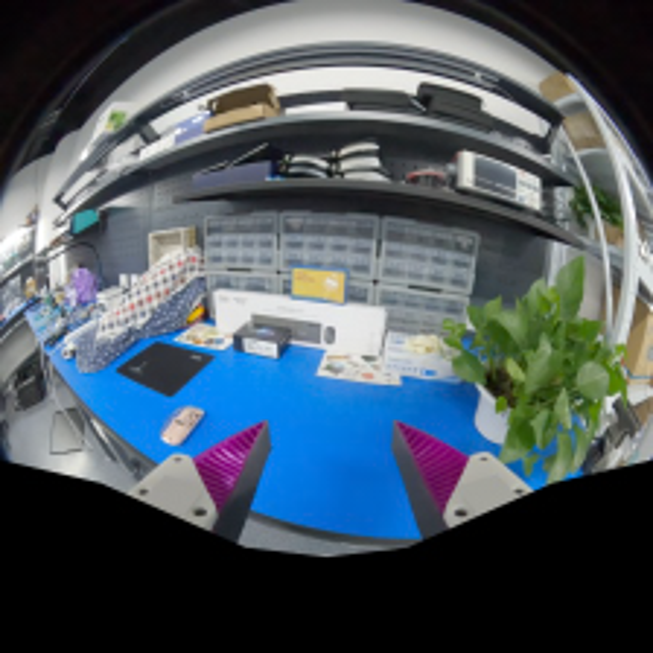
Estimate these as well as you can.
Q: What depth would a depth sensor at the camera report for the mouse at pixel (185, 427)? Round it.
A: 40 cm
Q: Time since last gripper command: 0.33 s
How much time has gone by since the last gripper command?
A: It has been 0.33 s since the last gripper command.
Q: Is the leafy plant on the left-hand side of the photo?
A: No, the leafy plant is on the right-hand side.
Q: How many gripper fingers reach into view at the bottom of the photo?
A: Two gripper fingers
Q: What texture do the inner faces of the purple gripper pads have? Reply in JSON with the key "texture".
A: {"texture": "ridged"}
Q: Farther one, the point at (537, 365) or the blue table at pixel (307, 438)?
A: the blue table at pixel (307, 438)
